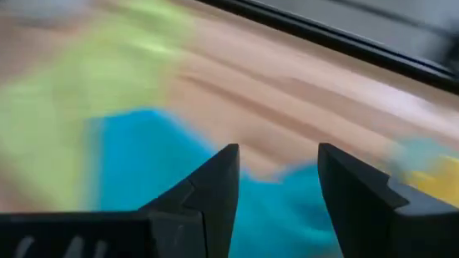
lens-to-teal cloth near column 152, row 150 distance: 11 inches
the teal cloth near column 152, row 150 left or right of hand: Left
